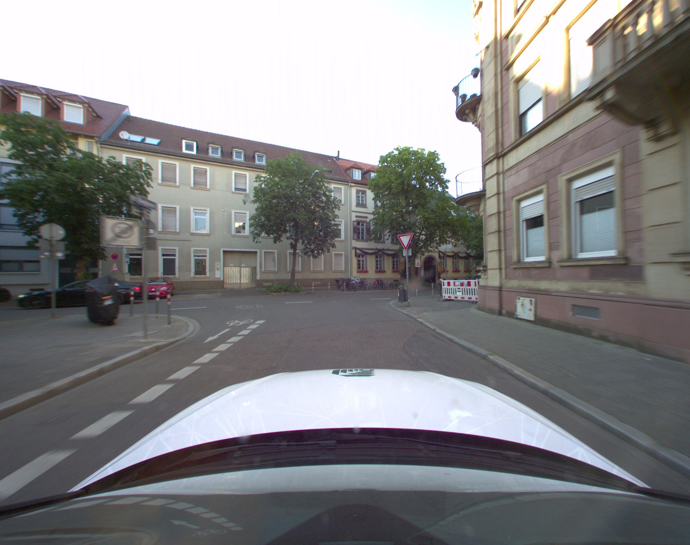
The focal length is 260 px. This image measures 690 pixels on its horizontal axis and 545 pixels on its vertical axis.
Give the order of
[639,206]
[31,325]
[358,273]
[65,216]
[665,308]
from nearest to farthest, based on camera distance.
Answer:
[665,308]
[639,206]
[31,325]
[65,216]
[358,273]

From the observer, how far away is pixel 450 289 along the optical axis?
42.4 ft

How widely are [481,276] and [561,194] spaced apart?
4.05 meters

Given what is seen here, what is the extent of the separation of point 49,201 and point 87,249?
3.10 meters

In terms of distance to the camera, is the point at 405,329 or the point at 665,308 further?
the point at 405,329

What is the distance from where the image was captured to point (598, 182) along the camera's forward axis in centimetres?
550

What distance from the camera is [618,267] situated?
4.97 metres

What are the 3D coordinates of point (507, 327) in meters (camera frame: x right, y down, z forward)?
(4.08, 1.45, 6.66)

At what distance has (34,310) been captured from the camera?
12127mm

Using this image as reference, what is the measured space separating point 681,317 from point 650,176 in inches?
90.3

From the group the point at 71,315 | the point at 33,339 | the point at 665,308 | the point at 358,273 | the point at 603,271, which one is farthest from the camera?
the point at 358,273

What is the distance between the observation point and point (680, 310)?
12.8 ft

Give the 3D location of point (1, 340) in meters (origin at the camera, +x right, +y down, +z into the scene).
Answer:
(-8.06, 1.58, 5.98)

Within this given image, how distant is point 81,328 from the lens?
7.46 metres

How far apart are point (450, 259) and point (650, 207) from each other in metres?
33.7

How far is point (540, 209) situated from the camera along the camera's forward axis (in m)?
7.01

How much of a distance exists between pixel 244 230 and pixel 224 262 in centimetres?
372

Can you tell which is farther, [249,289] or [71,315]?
[249,289]

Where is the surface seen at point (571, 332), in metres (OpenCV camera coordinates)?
(4.96, 1.35, 5.79)

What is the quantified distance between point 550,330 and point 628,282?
1.81 meters

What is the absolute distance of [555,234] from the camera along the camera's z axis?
21.0 ft

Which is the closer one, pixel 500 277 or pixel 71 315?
pixel 500 277

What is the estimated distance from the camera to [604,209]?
5.47 metres
